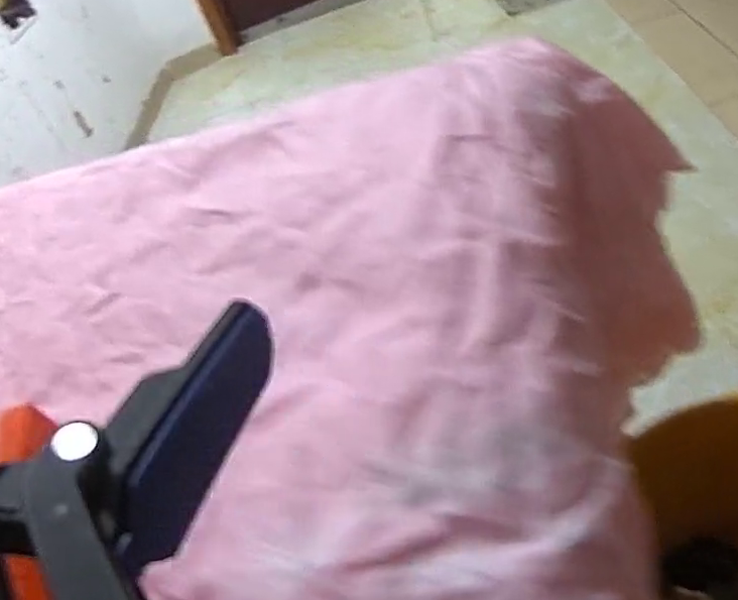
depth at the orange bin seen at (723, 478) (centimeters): 31.0
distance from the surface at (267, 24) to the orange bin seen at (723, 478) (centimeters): 267.0
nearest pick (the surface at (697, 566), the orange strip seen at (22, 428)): orange strip seen at (22, 428)
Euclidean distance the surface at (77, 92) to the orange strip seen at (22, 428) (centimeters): 204.1
